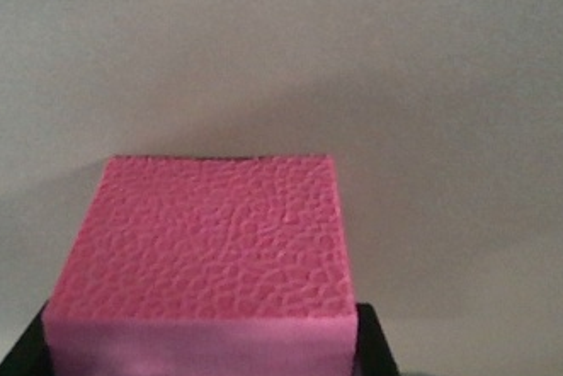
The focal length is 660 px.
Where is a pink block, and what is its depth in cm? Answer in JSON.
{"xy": [201, 320], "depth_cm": 12.3}
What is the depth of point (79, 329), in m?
0.125
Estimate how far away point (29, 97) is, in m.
0.170
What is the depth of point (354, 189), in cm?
18.1
